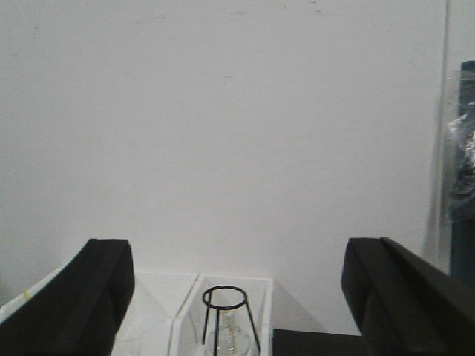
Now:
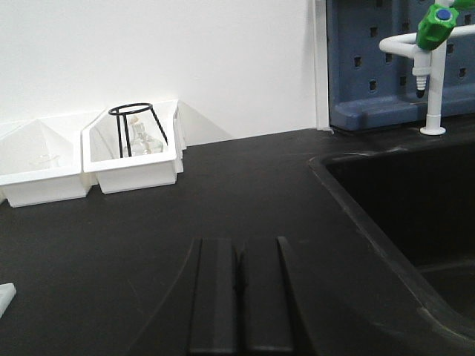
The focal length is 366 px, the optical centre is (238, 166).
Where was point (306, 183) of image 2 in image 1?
out of view
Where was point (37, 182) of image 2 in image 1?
out of view
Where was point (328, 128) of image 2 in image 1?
hidden
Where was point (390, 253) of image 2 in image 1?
out of view
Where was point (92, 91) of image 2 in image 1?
[189, 255]
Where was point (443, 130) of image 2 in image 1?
out of view
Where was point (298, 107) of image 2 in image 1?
hidden
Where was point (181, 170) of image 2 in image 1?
out of view
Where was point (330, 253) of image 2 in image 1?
out of view
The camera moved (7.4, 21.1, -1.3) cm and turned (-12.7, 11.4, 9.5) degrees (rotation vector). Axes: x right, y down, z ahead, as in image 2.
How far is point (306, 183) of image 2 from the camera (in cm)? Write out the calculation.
Same point in image 1: out of view, so can't triangulate
Depth ≈ 60.8 cm
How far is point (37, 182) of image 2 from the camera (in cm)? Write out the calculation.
Same point in image 1: out of view, so can't triangulate
Depth ≈ 63.5 cm
